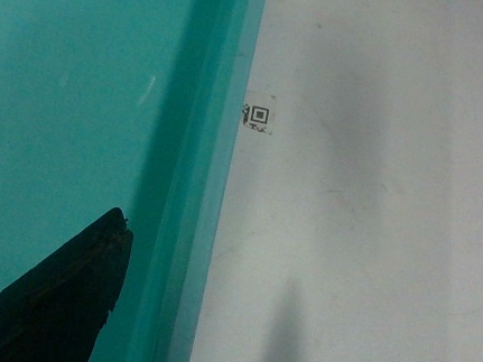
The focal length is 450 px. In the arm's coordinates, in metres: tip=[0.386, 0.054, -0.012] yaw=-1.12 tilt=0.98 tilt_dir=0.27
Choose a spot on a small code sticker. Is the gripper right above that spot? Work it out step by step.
Small code sticker: at (258, 117)
Where the gripper would land: (242, 271)
Error right in the picture: about 0.005 m
Error up in the picture: about 0.067 m
Picture right, in the arm's axes = (cos(yaw), sin(yaw)) = (cos(-1.12), sin(-1.12)) = (0.436, -0.900)
Picture up, in the arm's axes = (-sin(yaw), cos(yaw)) = (0.900, 0.436)
Move = error right * picture right + error up * picture up = 0.005 * (0.436, -0.900) + 0.067 * (0.900, 0.436) = (0.062, 0.025) m
Goal = tip + move = (0.386, 0.054) + (0.062, 0.025) = (0.448, 0.079) m
Length of the move = sqrt(0.062^2 + 0.025^2) = 0.067 m
Lined up (within 0.02 m)? 0.067 >= 0.02, so no
